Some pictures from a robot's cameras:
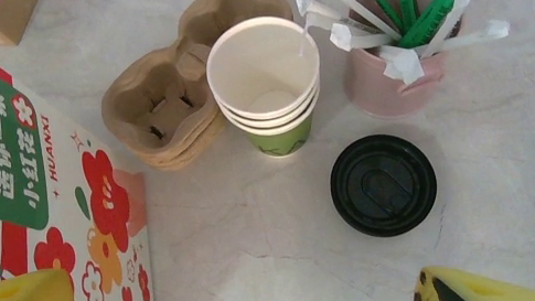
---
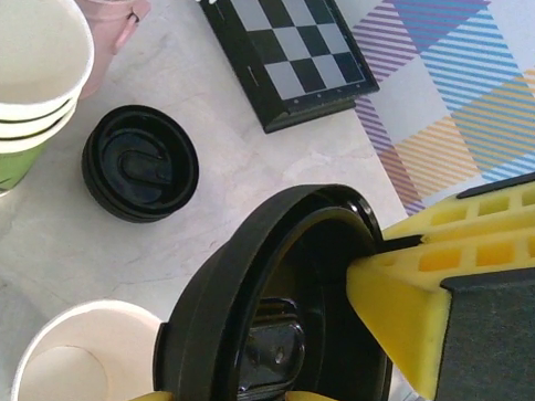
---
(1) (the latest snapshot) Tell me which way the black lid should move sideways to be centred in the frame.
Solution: right
